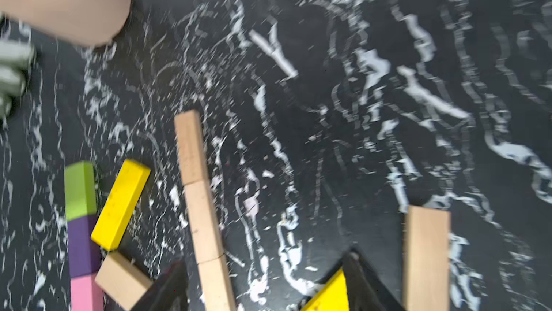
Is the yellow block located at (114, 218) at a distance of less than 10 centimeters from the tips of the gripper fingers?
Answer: No.
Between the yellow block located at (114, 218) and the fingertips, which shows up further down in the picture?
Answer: The fingertips.
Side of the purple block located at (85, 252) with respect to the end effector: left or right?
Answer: Left.
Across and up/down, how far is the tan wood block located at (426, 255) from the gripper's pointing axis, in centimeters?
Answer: Right 13.2 centimeters, down 9.4 centimeters.
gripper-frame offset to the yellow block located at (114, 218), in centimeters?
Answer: Left 17.8 centimeters, down 12.4 centimeters, forward 14.4 centimeters.
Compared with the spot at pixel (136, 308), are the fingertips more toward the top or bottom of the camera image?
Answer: Top.
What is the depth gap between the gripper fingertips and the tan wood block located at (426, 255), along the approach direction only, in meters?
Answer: About 0.079 meters.
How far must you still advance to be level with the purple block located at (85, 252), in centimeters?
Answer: About 12.7 centimeters.
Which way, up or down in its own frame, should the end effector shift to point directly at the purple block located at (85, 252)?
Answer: Down.
